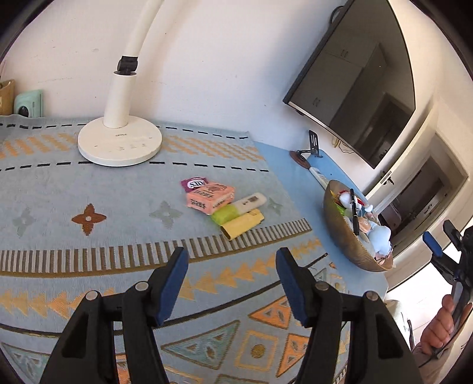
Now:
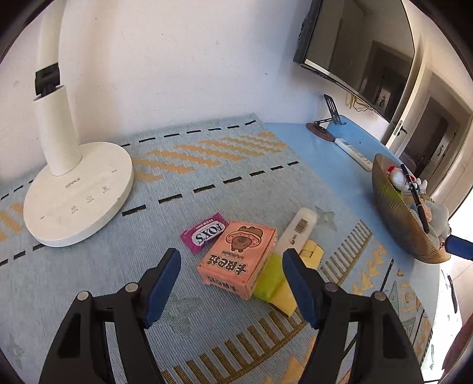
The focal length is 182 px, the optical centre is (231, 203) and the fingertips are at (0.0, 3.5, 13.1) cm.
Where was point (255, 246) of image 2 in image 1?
[221, 191]
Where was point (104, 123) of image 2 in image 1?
[146, 106]
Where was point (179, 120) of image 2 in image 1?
[194, 122]
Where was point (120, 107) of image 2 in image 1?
[161, 100]
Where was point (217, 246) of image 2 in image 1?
[200, 188]
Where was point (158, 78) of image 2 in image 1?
[190, 90]
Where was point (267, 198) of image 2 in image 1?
[237, 182]
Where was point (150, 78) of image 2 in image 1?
[186, 88]
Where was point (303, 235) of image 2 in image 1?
[252, 203]
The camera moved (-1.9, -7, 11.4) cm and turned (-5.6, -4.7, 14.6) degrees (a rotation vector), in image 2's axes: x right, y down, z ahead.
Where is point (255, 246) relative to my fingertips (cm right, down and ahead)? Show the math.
Same point in image 1: (221, 191)
Lens distortion: small
With the camera's turn undone = (221, 191) rotated by (5.6, 4.7, -14.6) degrees = (231, 174)
Disparity in y = 174 - 246 = -72 px
Pixels from centre = 174 - 203 = -29 px
Depth = (focal length · move down - pixels from centre · move ahead) / disparity = (182 · (-7) - (-29) · 11.4) / (-72) = (-1274 - (-330.6)) / (-72) = -943.4 / (-72) = 13.1 cm
Right of the camera = (x - centre x) · depth / focal length = (255 - 231) · 13.1 / 182 = 1.7 cm
Down from the camera = (y - centre y) · depth / focal length = (246 - 203) · 13.1 / 182 = 3.1 cm
From the fingertips = (right, down, depth) - fingertips = (1.7, 3.1, 13.1) - (0.0, 3.5, 13.1) = (1.7, -0.4, 0.0) cm
Between the fingers? yes
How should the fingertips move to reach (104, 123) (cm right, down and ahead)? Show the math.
Same point in image 1: (146, 106)
Lens distortion: too large to triangulate
Depth ≈ 20.0 cm
Right of the camera ≈ -18.8 cm
Down from the camera ≈ -11.9 cm
From the fingertips = (right, down, depth) - fingertips = (-18.8, -11.9, 20.0) - (0.0, 3.5, 13.1) = (-18.8, -15.4, 6.9) cm
Between the fingers? no
